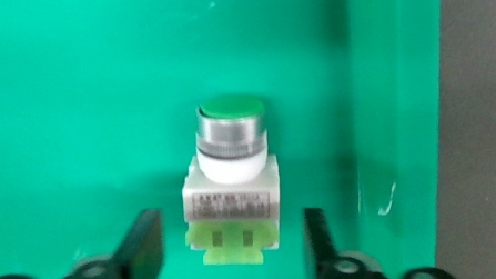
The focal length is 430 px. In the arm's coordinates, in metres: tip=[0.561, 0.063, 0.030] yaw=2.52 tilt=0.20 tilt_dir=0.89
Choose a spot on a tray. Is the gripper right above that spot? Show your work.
Tray: at (68, 37)
Spot straight below the gripper: (233, 238)
Offset right in the image ≈ -0.066 m
Offset up in the image ≈ 0.078 m
Image right, in the arm's axes = (cos(yaw), sin(yaw)) = (cos(2.52), sin(2.52)) = (-0.813, 0.582)
Image up, in the arm's axes = (-sin(yaw), cos(yaw)) = (-0.582, -0.813)
Move = offset right × image right + offset up × image up = -0.066 × (-0.813, 0.582) + 0.078 × (-0.582, -0.813) = (0.008, -0.102) m
Goal = tip + move = (0.561, 0.063) + (0.008, -0.102) = (0.569, -0.039) m
Length of the move = √(0.008² + (-0.102)²) = 0.102 m
Lined up (within 0.02 m)? 0.102 ≥ 0.02, so no
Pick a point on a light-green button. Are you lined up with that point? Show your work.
Light-green button: at (229, 169)
Spot straight below the gripper: (233, 238)
Offset right in the image ≈ -0.001 m
Offset up in the image ≈ 0.029 m
Image right, in the arm's axes = (cos(yaw), sin(yaw)) = (cos(2.52), sin(2.52)) = (-0.813, 0.582)
Image up, in the arm's axes = (-sin(yaw), cos(yaw)) = (-0.582, -0.813)
Move = offset right × image right + offset up × image up = -0.001 × (-0.813, 0.582) + 0.029 × (-0.582, -0.813) = (-0.016, -0.024) m
Goal = tip + move = (0.561, 0.063) + (-0.016, -0.024) = (0.545, 0.039) m
Length of the move = √((-0.016)² + (-0.024)²) = 0.029 m
Lined up (within 0.02 m)? 0.029 ≥ 0.02, so no
